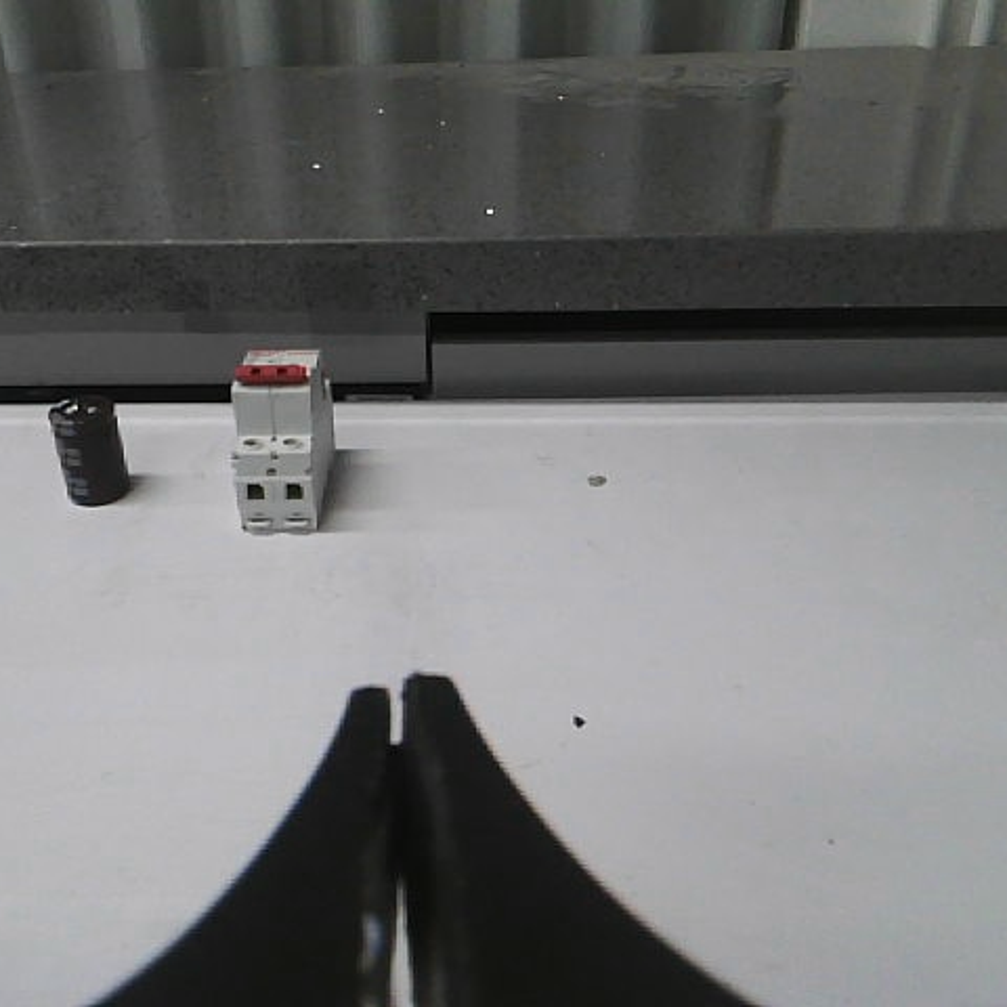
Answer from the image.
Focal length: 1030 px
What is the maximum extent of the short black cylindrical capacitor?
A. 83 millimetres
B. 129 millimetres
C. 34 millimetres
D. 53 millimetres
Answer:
D
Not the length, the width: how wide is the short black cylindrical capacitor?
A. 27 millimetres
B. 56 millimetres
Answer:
A
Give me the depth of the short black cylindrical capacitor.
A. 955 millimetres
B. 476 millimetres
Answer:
B
